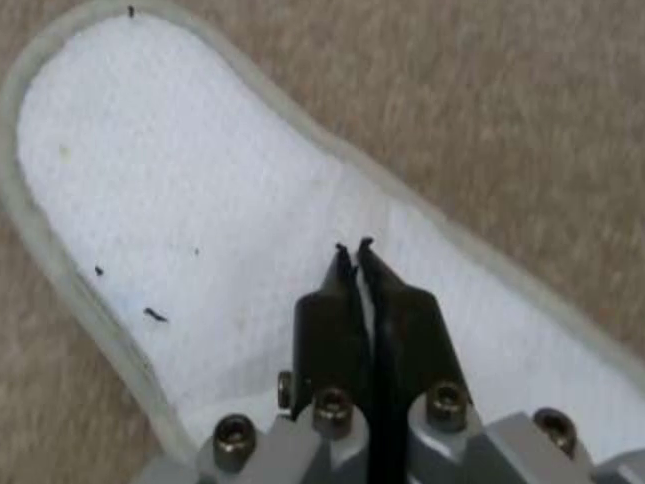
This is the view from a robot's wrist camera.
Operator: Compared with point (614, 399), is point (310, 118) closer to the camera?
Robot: nope
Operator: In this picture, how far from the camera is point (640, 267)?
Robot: Maybe 153 millimeters.
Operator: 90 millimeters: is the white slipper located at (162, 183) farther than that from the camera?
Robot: yep
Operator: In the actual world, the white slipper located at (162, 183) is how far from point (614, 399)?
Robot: roughly 149 millimeters
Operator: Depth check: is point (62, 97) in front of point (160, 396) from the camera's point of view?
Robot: nope
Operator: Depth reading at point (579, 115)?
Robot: I'd estimate 176 millimeters.
